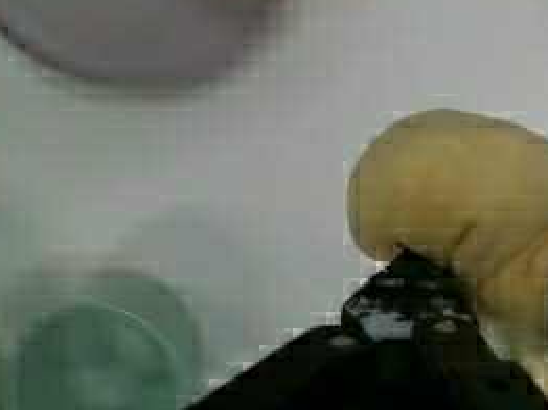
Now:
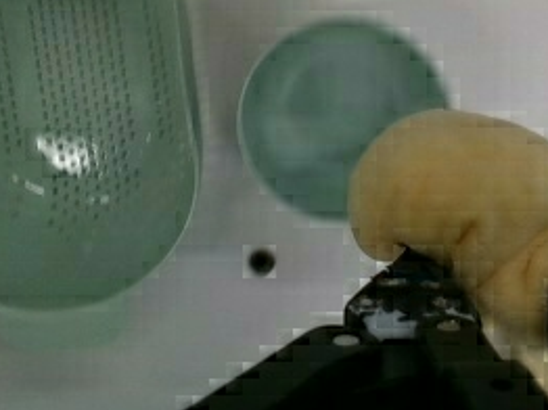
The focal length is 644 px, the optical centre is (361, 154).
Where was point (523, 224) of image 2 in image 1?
moved
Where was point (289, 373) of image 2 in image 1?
on the gripper
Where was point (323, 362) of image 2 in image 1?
on the gripper
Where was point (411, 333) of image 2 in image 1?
on the gripper
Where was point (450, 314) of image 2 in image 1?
on the gripper
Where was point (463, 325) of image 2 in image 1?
on the gripper
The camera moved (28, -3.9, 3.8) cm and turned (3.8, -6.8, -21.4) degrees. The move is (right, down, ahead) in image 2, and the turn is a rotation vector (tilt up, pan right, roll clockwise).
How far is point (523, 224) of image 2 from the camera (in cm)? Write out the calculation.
Match in image 1: it moved, so can't triangulate
Estimated depth ≈ 17.0 cm
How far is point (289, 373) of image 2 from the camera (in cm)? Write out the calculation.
Match in image 1: it moves with the camera, so can't triangulate
Estimated depth ≈ 9.8 cm
